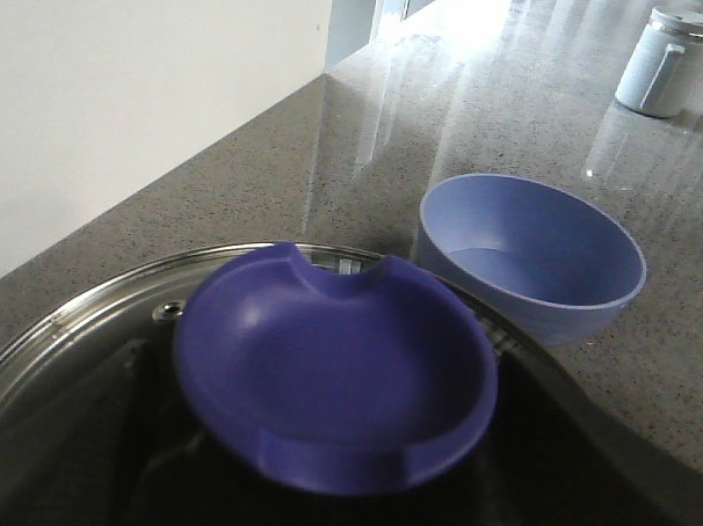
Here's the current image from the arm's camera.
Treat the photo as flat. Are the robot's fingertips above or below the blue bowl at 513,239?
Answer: Below.
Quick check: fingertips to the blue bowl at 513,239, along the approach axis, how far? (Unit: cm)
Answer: 32.7 centimeters.
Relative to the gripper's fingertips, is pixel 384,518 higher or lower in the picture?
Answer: Lower.
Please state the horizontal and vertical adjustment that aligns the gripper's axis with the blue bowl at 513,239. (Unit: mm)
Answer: 150 millimeters right / 100 millimeters down.
